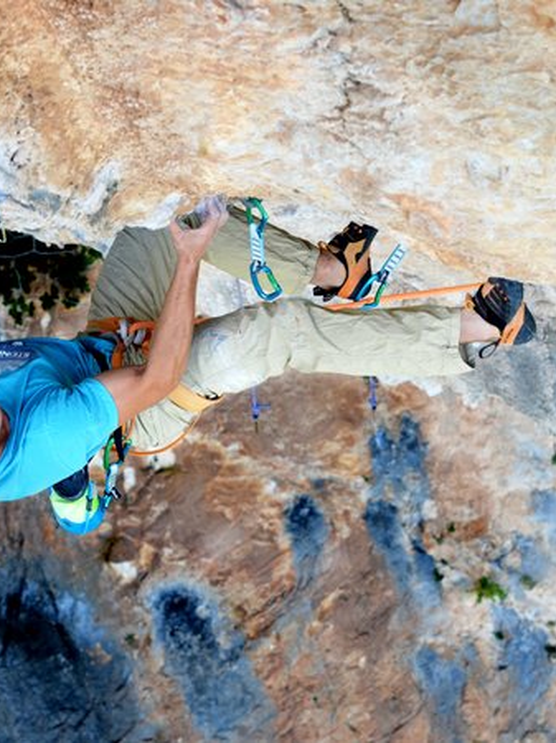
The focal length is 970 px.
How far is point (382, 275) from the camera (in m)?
4.355
